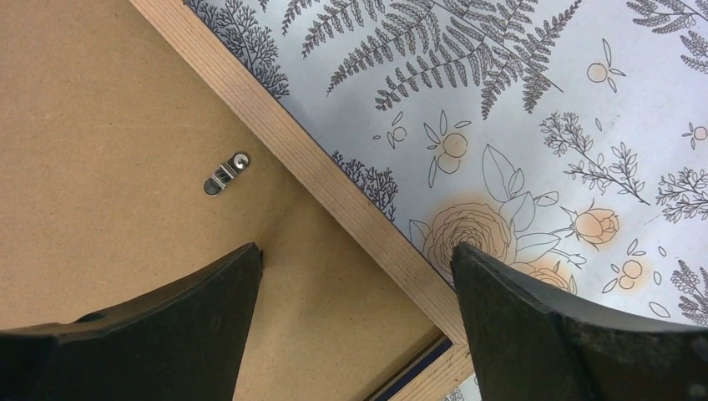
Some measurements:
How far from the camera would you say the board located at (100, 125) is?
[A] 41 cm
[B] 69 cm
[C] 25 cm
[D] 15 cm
D

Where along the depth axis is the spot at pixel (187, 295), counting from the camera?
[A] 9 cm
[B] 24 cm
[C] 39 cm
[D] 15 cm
A

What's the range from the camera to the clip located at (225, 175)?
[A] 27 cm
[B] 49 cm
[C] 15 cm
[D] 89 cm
C

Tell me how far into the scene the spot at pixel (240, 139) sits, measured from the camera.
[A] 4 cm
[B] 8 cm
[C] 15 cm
C

